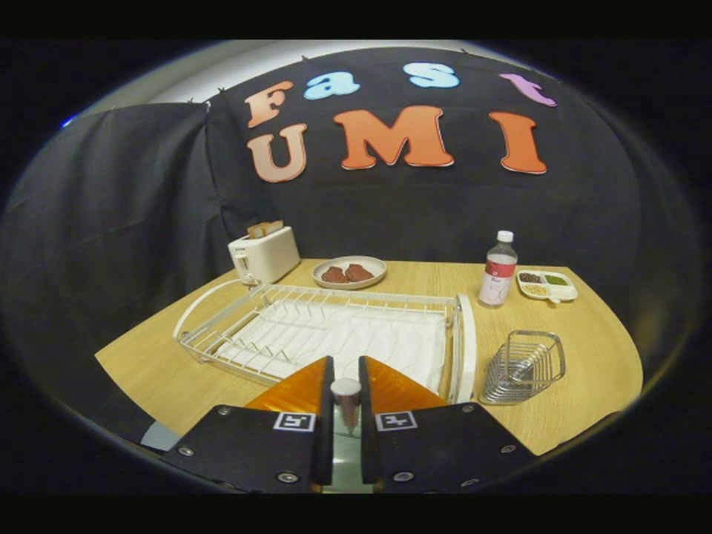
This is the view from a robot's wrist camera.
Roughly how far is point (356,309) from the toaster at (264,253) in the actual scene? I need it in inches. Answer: 11.7 inches.
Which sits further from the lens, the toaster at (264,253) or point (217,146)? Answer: Point (217,146).
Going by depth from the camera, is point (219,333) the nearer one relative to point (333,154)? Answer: Yes.
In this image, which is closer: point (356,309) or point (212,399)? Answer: Point (212,399).
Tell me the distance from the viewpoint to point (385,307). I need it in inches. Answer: 18.8 inches.
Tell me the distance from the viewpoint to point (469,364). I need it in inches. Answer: 7.3 inches.
